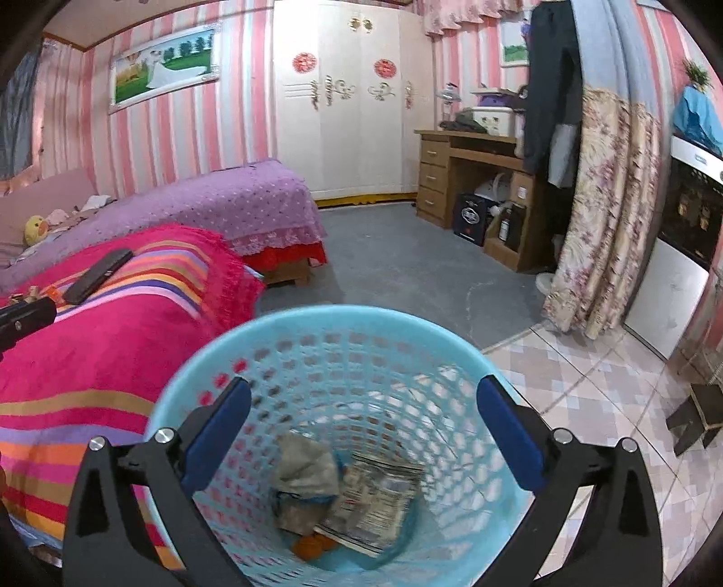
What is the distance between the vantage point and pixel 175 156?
7.024 feet

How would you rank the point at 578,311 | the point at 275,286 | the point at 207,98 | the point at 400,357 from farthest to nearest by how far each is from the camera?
the point at 207,98
the point at 275,286
the point at 578,311
the point at 400,357

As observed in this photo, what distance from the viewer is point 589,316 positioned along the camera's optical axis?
0.837 m

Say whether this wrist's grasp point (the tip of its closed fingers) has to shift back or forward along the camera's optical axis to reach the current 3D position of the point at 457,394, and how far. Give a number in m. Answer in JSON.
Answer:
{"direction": "forward", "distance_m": 0.088}

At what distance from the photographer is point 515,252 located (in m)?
1.375

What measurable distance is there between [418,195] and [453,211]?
16.09 inches

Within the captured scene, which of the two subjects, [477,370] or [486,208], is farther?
[486,208]

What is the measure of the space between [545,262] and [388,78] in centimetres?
211.3

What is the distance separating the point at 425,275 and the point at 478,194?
0.869 meters

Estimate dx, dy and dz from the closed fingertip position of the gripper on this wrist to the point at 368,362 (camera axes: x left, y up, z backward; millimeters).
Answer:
(-5, -28, -139)

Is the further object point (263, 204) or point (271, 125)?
point (271, 125)

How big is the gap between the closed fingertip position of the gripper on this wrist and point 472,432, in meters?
0.133

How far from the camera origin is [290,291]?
49.34 inches

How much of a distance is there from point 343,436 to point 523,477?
0.283 metres

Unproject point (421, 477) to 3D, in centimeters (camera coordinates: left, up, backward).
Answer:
(-6.9, -21.0, -26.8)

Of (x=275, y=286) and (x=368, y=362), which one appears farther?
(x=275, y=286)

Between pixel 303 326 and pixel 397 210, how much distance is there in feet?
7.629

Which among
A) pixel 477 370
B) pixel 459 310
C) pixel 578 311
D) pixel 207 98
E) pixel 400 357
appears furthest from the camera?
pixel 207 98

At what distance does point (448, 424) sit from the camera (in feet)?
0.750

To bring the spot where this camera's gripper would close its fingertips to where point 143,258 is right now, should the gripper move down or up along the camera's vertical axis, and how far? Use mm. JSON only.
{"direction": "up", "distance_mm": 99}

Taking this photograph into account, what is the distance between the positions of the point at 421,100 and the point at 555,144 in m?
1.900

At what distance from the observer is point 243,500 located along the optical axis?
20.1 centimetres

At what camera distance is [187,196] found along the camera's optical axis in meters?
0.978

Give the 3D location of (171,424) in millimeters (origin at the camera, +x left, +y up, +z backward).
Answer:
(131, -88, -143)

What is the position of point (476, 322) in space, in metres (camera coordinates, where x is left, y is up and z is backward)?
(-0.453, -0.104, -1.039)

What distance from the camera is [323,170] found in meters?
2.292

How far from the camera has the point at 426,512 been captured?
233 millimetres
